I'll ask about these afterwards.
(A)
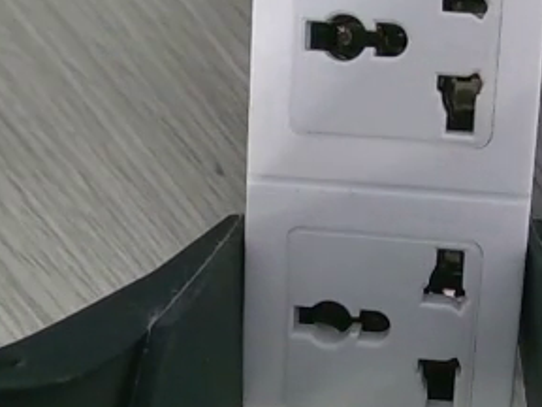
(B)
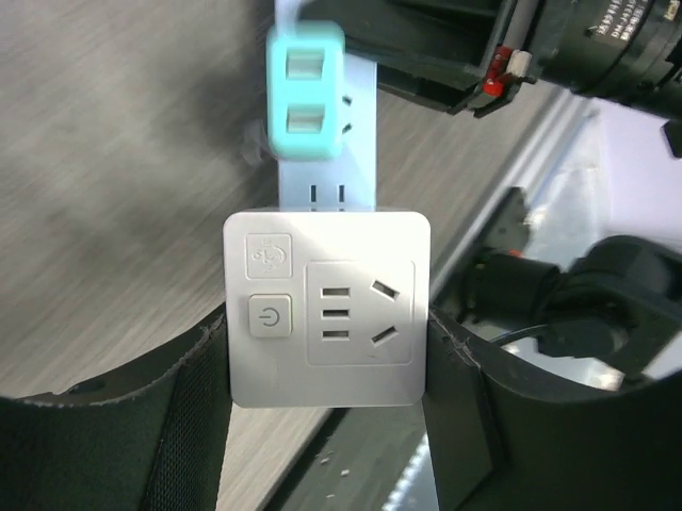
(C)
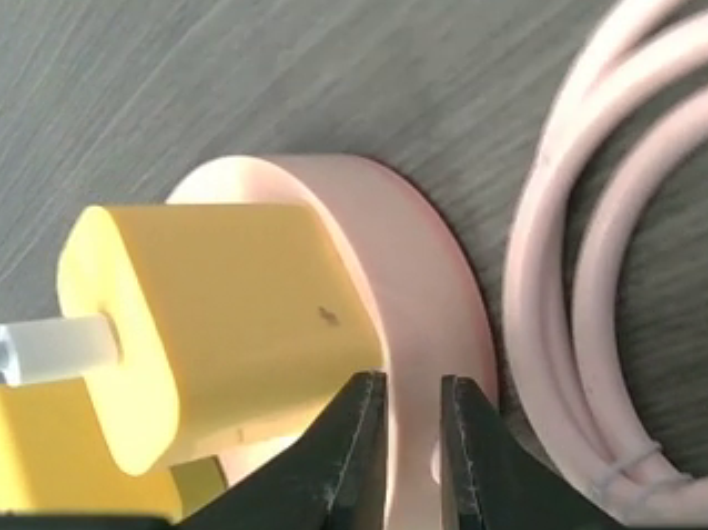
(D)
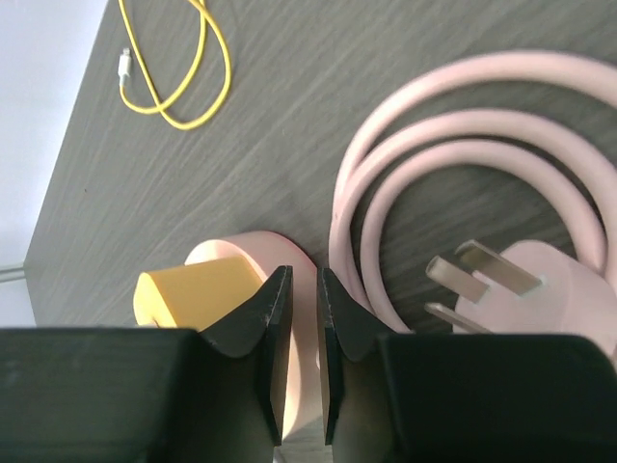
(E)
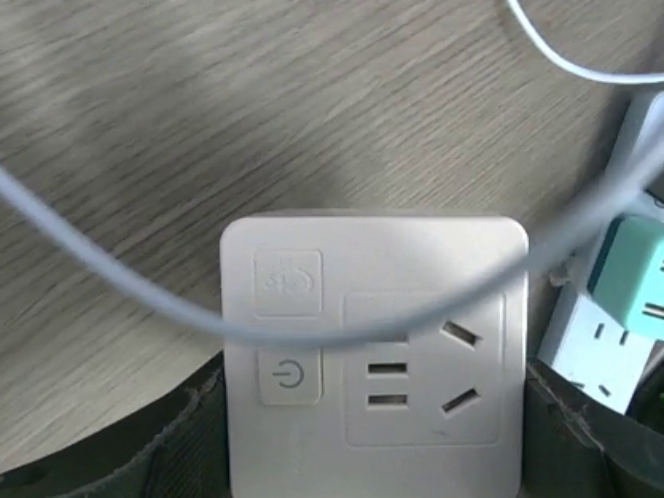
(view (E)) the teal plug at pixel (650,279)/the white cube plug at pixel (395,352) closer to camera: The white cube plug
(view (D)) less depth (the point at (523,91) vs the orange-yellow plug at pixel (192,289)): The point at (523,91)
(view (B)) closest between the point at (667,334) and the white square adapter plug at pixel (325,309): The white square adapter plug at pixel (325,309)
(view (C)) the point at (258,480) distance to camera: 10 centimetres
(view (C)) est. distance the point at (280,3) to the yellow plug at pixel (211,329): 11 centimetres
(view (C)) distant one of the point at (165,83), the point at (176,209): The point at (165,83)
